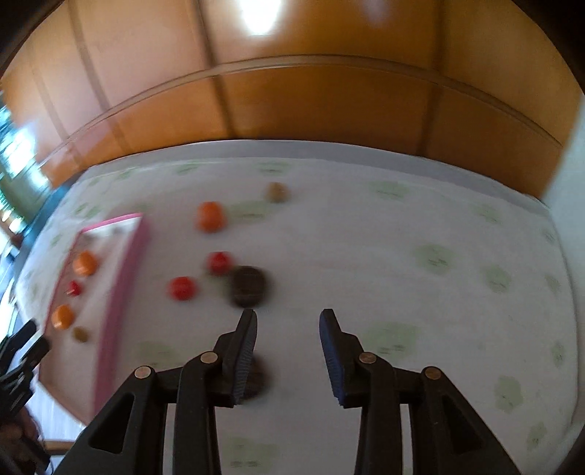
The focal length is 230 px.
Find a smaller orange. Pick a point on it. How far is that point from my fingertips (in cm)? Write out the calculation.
Where the fingertips would meet: pixel (289, 317), depth ≈ 12.9 cm
Smaller orange: pixel (210, 212), depth ≈ 25.2 cm
Ahead = object depth − fingertip depth = 25.2 − 12.9 = 12.3 cm
Right of the fingertips ≈ -9.3 cm
Down from the fingertips ≈ -8.8 cm
Total distance = √(ahead² + right² + down²) = √(12.3² + (-9.3)² + (-8.8)²) = 17.8 cm
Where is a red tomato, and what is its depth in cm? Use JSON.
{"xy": [181, 287], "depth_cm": 21.3}
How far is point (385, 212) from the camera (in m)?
0.264
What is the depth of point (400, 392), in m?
0.065
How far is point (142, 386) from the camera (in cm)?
5.4
